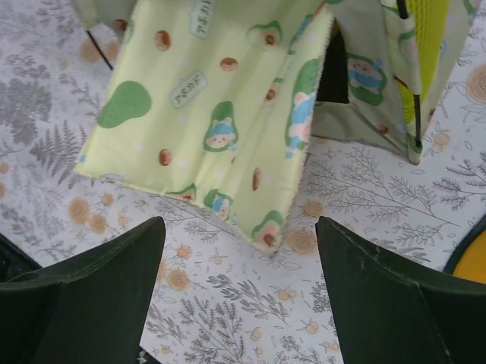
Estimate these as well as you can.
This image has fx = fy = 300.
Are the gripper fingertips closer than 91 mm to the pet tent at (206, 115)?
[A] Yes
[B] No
B
